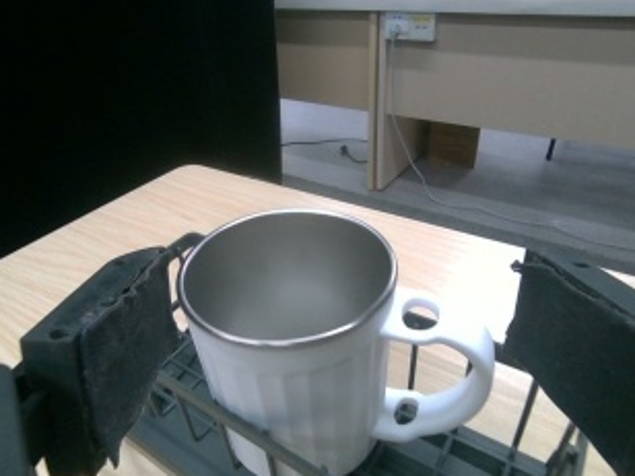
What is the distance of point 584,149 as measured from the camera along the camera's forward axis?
217.8 centimetres

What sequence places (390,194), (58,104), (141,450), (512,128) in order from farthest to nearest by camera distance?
(390,194)
(512,128)
(58,104)
(141,450)

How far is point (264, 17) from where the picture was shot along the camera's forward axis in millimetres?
1274

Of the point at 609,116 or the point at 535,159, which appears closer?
the point at 609,116

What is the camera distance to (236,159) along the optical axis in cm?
145.2

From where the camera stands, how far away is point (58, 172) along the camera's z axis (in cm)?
98.2

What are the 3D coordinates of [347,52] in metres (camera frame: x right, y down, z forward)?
(0.111, -0.700, 1.692)

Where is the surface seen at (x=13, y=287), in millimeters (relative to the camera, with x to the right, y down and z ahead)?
(-291, 47, 415)

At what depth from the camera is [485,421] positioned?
299 mm

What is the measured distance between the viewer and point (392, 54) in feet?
5.288

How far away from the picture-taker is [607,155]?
2111mm

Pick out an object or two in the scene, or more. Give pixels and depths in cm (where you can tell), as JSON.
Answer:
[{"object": "mug", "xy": [297, 332]}, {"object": "wooden desk", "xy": [586, 75], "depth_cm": 135.4}]

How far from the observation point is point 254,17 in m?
1.265

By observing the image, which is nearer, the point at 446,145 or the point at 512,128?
the point at 512,128

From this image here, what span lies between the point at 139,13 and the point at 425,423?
1.161 m

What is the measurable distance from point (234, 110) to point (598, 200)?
143.8 centimetres

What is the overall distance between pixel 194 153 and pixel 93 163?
0.325m

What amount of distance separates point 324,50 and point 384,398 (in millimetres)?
1731
